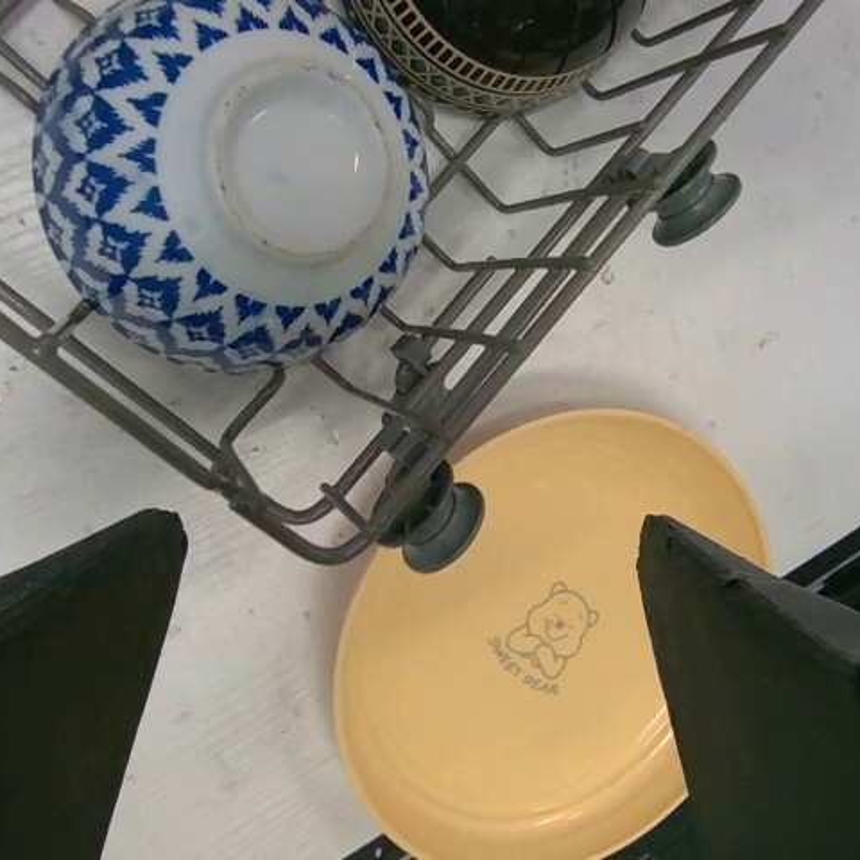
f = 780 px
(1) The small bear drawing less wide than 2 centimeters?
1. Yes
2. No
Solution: 2
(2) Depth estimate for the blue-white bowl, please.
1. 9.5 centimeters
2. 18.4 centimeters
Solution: 2
